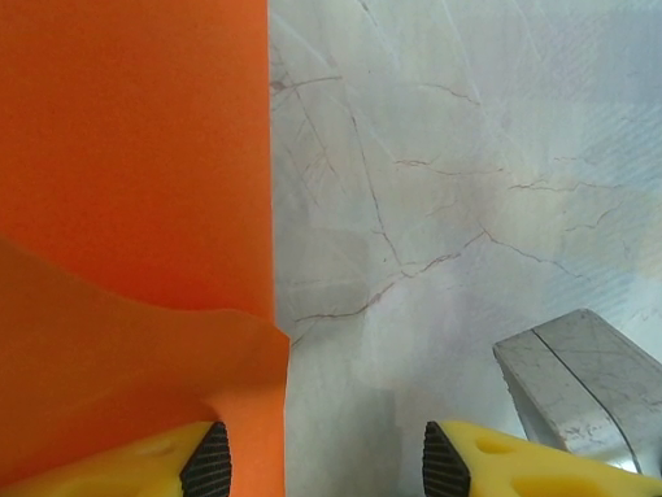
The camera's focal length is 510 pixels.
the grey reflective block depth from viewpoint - 0.092 metres
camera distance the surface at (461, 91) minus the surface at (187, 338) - 0.040 metres
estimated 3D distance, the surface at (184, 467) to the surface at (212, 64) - 0.057 metres
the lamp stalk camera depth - not in frame
